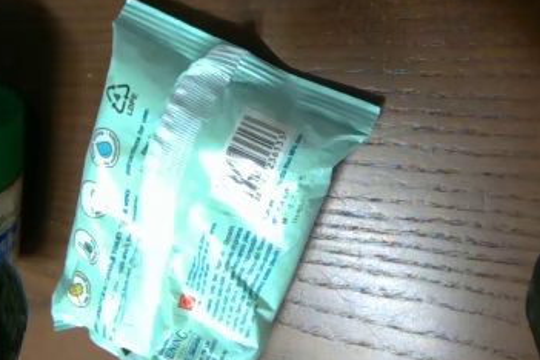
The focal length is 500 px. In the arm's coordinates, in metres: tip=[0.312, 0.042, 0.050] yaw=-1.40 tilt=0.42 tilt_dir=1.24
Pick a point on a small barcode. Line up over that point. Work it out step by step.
Small barcode: at (257, 145)
Going straight down, the gripper lands at: (345, 192)
Error right in the image ≈ -0.021 m
Error up in the image ≈ 0.017 m
Image right, in the arm's axes = (cos(yaw), sin(yaw)) = (cos(-1.40), sin(-1.40)) = (0.170, -0.985)
Image up, in the arm's axes = (-sin(yaw), cos(yaw)) = (0.985, 0.170)
Move = error right × image right + error up × image up = -0.021 × (0.170, -0.985) + 0.017 × (0.985, 0.170) = (0.013, 0.024) m
Goal = tip + move = (0.312, 0.042) + (0.013, 0.024) = (0.325, 0.066) m
Distance to move = √(0.013² + 0.024²) = 0.027 m
Lined up before moving (within 0.02 m)? 0.027 ≥ 0.02, so no
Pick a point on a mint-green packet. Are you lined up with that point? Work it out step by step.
Mint-green packet: at (222, 139)
Going straight down, the gripper lands at: (345, 192)
Error right in the image ≈ -0.031 m
Error up in the image ≈ 0.019 m
Image right, in the arm's axes = (cos(yaw), sin(yaw)) = (cos(-1.40), sin(-1.40)) = (0.170, -0.985)
Image up, in the arm's axes = (-sin(yaw), cos(yaw)) = (0.985, 0.170)
Move = error right × image right + error up × image up = -0.031 × (0.170, -0.985) + 0.019 × (0.985, 0.170) = (0.013, 0.034) m
Goal = tip + move = (0.312, 0.042) + (0.013, 0.034) = (0.325, 0.076) m
Distance to move = √(0.013² + 0.034²) = 0.036 m
Lined up (within 0.02 m)? 0.036 ≥ 0.02, so no
